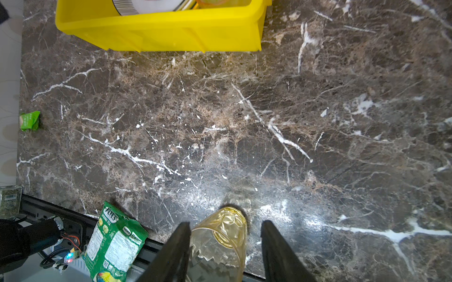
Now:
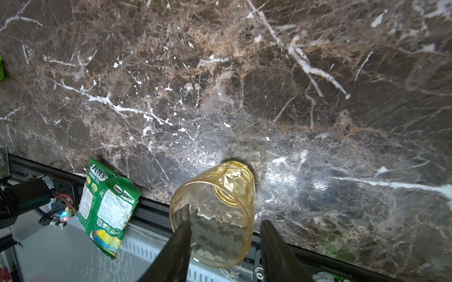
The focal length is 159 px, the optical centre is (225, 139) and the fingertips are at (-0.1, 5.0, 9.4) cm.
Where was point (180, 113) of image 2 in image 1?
[187, 165]
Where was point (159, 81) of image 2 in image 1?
[172, 141]
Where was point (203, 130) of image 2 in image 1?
[205, 180]
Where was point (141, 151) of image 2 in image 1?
[151, 195]
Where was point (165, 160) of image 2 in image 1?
[172, 204]
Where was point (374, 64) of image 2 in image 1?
[326, 140]
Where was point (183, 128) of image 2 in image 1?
[189, 178]
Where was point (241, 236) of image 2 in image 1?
[234, 278]
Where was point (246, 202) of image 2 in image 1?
[238, 244]
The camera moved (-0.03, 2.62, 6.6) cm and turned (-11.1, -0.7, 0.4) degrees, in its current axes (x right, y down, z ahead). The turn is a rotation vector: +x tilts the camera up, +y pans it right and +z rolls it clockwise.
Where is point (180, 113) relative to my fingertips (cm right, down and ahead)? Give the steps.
In image 1: (187, 165)
Lens distortion: small, but non-square pixels can throw off triangulation
Depth by eye ≈ 24.1 cm
Right of the camera ≈ -6.9 cm
Down from the camera ≈ -3.7 cm
From the fingertips = (right, down, depth) - fingertips = (-6.9, -3.7, 24.1) - (-0.1, 5.0, 9.4) = (-6.8, -8.7, 14.7) cm
Would the fingertips close on that exact spot? no
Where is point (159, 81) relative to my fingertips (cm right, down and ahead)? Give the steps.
In image 1: (172, 141)
Lens distortion: small, but non-square pixels can throw off triangulation
Depth by eye ≈ 24.4 cm
Right of the camera ≈ -10.3 cm
Down from the camera ≈ -8.3 cm
From the fingertips = (right, down, depth) - fingertips = (-10.3, -8.3, 24.4) - (-0.1, 5.0, 9.4) = (-10.2, -13.3, 15.0) cm
Would the fingertips close on that exact spot? no
